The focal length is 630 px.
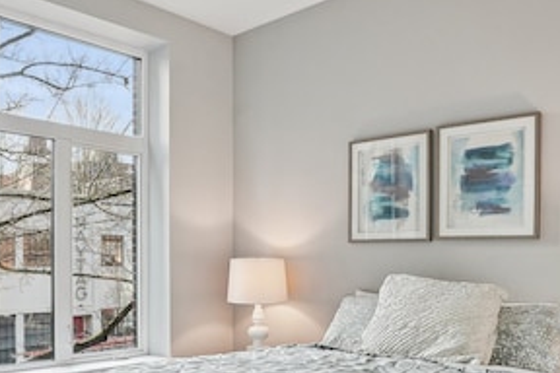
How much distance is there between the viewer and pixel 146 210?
13.8 feet

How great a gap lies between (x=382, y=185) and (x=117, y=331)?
6.22 ft

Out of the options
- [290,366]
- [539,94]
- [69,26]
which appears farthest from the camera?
[69,26]

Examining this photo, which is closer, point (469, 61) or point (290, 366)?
point (290, 366)

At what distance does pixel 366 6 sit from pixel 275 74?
2.48ft

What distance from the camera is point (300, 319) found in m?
4.11

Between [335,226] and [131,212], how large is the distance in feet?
4.40

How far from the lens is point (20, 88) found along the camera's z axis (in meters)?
3.65

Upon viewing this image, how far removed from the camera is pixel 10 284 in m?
3.40

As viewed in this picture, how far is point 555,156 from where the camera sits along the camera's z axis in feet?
10.6

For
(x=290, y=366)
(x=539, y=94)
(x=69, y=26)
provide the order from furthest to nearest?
(x=69, y=26), (x=539, y=94), (x=290, y=366)

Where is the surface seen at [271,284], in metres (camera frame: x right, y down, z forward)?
(-0.06, 0.62, 3.95)

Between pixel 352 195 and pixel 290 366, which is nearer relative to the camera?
pixel 290 366

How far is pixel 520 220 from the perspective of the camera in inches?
129

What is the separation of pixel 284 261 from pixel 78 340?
56.4 inches

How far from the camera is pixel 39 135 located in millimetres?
3669

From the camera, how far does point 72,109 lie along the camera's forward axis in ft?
12.9

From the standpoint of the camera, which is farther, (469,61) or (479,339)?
(469,61)

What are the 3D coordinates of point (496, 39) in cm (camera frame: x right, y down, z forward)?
(108, -72, 350)

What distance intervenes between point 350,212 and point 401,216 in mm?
341

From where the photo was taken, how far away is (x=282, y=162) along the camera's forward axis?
4.34 meters

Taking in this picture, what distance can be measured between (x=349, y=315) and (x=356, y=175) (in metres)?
0.91

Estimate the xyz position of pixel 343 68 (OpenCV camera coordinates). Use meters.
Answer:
(0.37, -0.70, 4.10)
